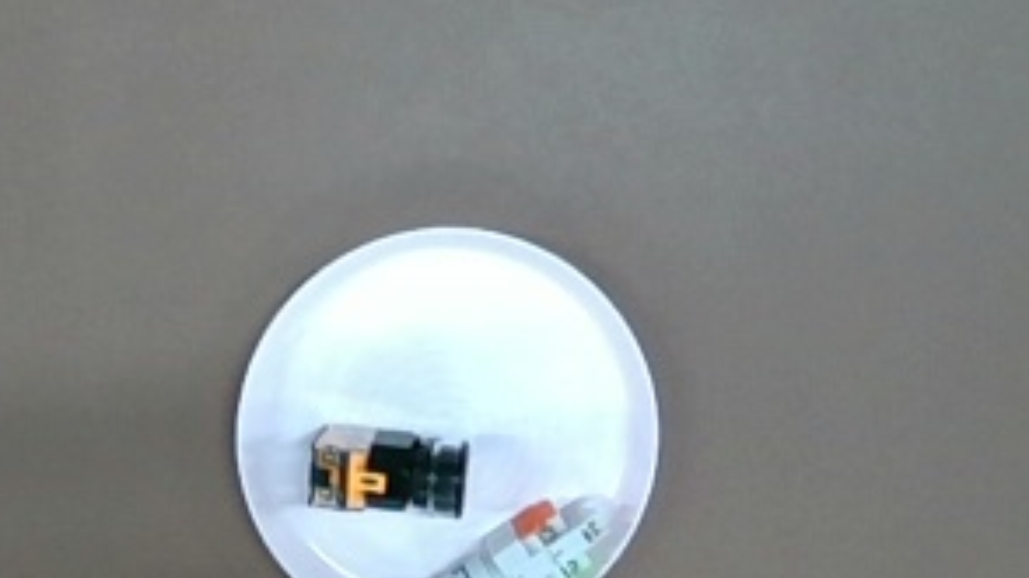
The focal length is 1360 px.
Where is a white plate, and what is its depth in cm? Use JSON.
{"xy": [474, 338], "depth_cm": 59.9}
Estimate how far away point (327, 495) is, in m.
0.580
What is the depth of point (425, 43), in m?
0.580
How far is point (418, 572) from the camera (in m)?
0.615
